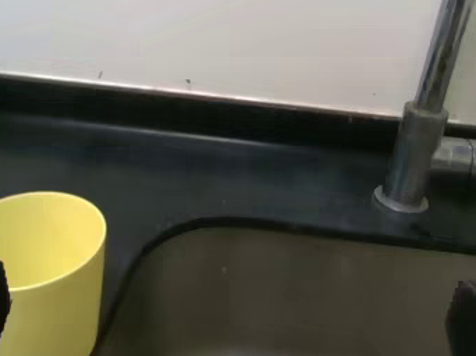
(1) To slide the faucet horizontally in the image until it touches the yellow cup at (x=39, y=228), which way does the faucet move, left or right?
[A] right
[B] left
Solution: [B]
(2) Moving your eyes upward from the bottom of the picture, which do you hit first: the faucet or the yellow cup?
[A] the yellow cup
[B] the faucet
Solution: [A]
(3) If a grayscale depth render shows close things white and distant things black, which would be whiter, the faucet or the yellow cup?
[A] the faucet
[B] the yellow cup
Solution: [B]
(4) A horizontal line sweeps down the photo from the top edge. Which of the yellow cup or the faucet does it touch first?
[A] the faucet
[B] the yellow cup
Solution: [A]
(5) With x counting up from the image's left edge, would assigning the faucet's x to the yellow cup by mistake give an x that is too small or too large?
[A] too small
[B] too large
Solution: [B]
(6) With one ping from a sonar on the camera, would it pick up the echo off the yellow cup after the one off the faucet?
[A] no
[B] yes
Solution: [A]
